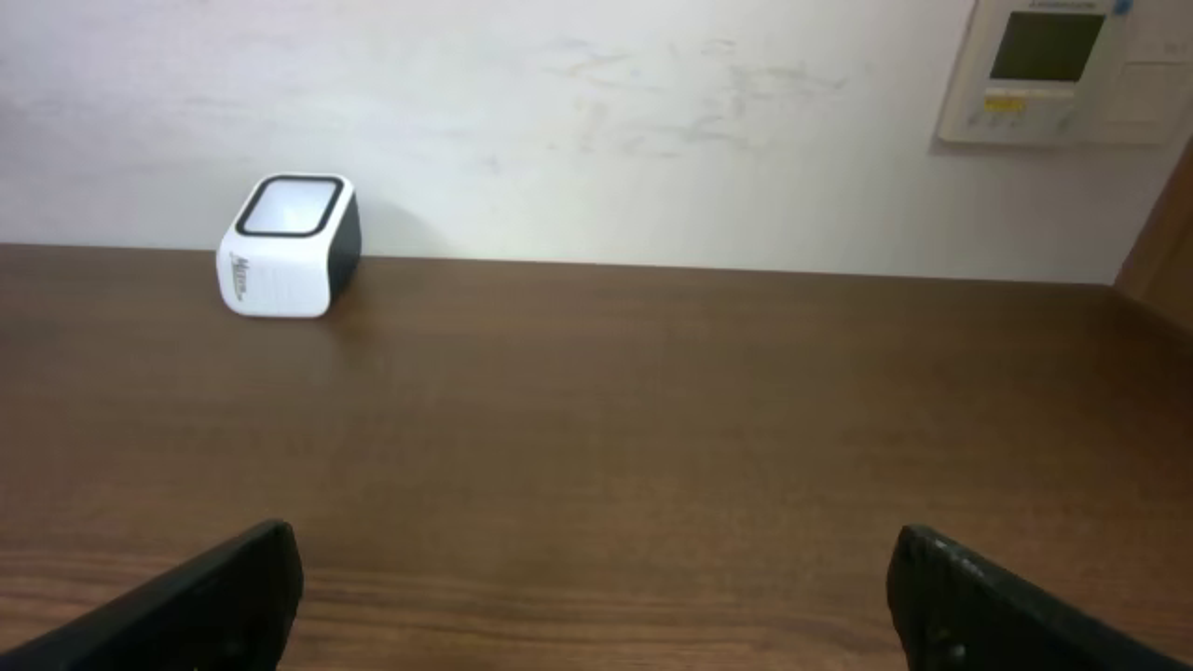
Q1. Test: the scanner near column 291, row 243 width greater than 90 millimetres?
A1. yes

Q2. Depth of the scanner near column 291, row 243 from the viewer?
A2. approximately 0.488 metres

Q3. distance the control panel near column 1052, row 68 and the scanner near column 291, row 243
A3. approximately 0.685 metres

